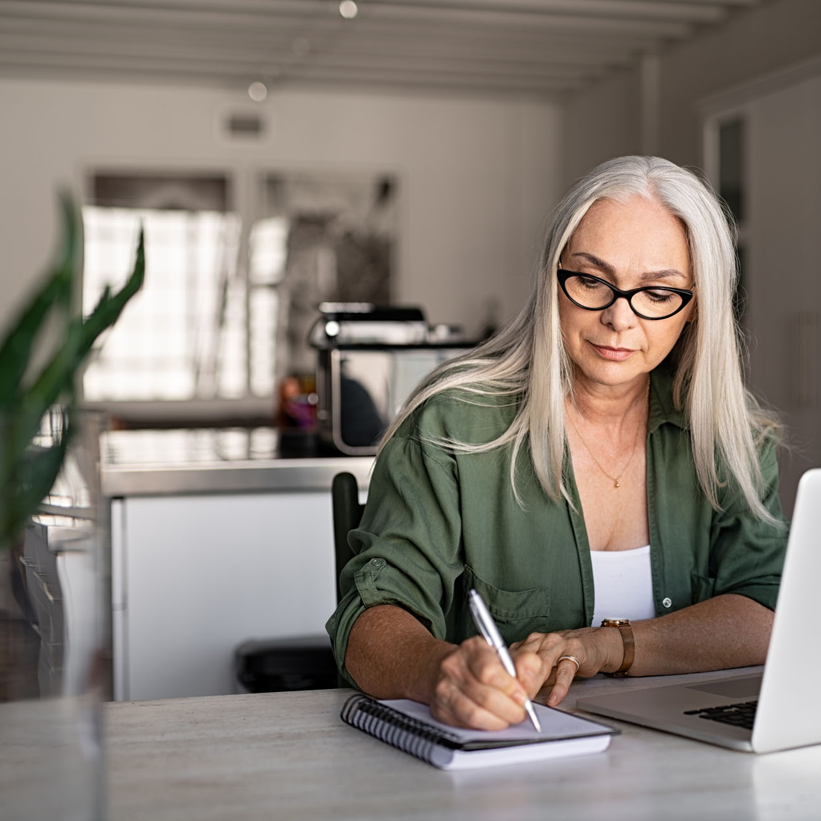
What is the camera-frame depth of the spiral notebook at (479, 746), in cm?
104.1
